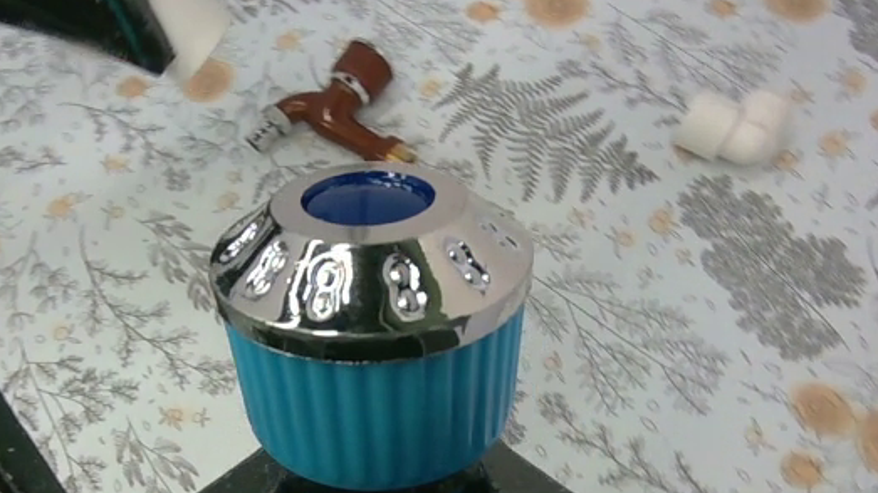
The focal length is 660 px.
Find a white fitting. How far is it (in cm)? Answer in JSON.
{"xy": [742, 133], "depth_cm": 39.8}
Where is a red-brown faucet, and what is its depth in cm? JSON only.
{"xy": [361, 74], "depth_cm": 43.2}
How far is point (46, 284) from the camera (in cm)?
42.3
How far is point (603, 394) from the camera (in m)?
0.377
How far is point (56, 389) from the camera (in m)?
0.396
